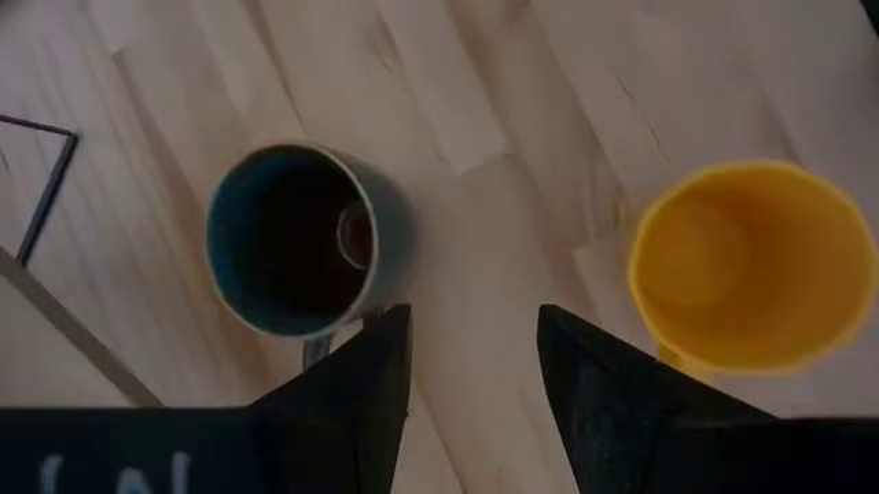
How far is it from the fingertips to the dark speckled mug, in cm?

21.5 centimetres

